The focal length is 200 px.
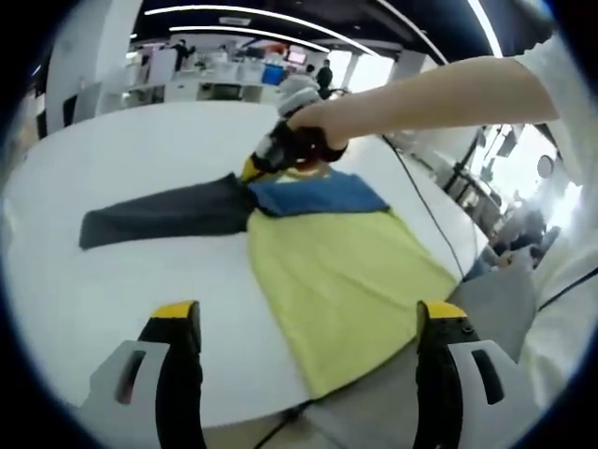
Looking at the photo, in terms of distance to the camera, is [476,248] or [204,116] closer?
[476,248]

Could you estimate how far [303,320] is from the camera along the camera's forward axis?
0.211 metres

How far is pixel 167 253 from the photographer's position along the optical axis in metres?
0.217

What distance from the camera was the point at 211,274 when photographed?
22.0cm

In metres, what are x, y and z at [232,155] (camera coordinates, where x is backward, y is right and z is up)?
(-0.446, -0.184, 0.156)

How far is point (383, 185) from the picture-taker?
56.4cm

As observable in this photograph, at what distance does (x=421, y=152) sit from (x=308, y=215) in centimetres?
546.9

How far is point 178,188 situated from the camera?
1.009 ft

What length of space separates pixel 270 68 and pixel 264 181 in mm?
2370

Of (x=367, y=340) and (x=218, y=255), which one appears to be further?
(x=218, y=255)

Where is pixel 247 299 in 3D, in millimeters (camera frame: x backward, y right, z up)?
(-212, -70, -94)

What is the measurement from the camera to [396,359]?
7.92 inches

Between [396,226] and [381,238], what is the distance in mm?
76

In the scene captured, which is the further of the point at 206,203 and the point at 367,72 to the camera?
the point at 367,72

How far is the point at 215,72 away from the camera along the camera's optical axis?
5.256ft

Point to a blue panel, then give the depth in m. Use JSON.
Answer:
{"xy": [318, 193], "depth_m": 0.415}

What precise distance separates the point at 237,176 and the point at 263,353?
0.331 m

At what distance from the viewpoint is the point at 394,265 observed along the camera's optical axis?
0.322 meters
